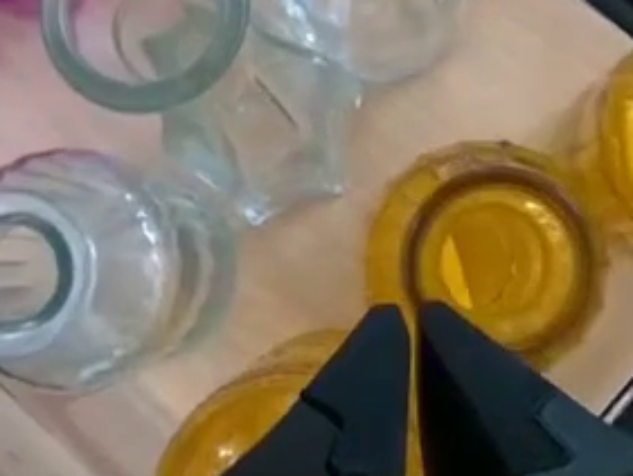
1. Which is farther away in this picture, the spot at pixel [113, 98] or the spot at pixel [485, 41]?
spot at pixel [485, 41]
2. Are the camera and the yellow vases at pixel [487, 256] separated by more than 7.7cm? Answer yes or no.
Yes
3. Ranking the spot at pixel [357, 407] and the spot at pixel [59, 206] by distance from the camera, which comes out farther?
spot at pixel [59, 206]
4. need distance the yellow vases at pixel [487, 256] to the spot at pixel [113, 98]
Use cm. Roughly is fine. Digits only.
7
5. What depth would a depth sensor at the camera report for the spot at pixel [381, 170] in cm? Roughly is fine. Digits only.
24
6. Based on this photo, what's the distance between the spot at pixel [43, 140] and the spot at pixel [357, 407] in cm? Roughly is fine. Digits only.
22
